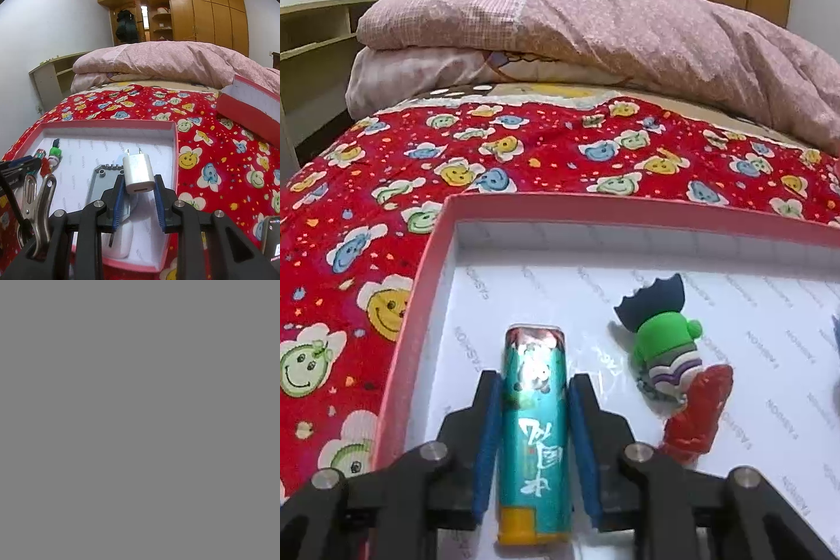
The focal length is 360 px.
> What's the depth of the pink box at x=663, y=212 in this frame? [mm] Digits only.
164
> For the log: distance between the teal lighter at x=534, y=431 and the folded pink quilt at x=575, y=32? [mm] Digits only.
579
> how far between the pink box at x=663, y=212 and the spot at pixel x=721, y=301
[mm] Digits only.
52
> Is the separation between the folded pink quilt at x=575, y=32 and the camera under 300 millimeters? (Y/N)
N
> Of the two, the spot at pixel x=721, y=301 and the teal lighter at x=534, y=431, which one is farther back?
spot at pixel x=721, y=301
